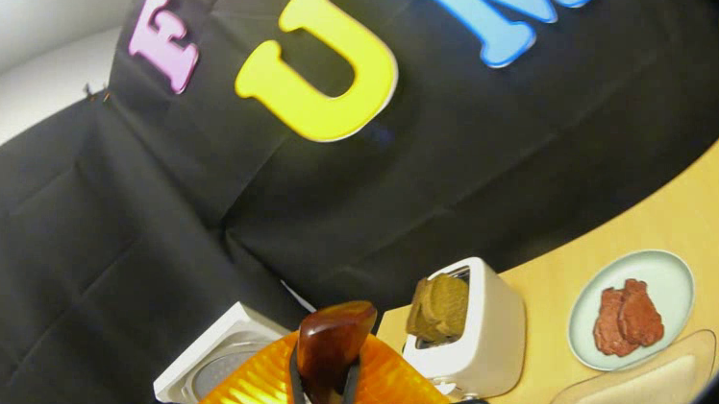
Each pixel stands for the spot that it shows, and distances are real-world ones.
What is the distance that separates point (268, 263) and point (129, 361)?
602 mm

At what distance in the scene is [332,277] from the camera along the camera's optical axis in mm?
771

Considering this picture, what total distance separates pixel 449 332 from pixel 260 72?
0.60 m

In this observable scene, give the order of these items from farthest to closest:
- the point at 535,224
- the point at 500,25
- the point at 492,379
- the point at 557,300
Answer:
the point at 535,224, the point at 557,300, the point at 500,25, the point at 492,379

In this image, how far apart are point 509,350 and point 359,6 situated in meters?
0.64

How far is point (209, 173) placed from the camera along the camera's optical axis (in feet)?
2.40

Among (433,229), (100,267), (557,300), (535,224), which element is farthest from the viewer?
(100,267)

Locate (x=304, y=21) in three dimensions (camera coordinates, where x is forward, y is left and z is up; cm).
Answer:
(45.7, 8.7, 36.5)

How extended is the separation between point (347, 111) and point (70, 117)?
1.11m

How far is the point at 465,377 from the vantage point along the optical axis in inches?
11.89

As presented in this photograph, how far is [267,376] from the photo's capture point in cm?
9.0

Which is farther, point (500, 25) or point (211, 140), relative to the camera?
point (211, 140)

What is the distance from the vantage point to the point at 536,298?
46.4cm

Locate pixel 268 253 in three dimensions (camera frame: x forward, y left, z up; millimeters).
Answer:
(802, 243, -161)

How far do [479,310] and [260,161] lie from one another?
22.02 inches

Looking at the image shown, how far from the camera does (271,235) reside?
0.77 meters

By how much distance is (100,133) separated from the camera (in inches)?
28.76

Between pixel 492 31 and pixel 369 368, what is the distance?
0.51m

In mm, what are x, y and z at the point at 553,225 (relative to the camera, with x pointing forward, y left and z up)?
(513, -377, -52)

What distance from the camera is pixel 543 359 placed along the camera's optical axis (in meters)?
0.35

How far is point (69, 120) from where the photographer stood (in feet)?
2.45

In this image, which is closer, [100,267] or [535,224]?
[535,224]

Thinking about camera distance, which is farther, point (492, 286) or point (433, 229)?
point (433, 229)
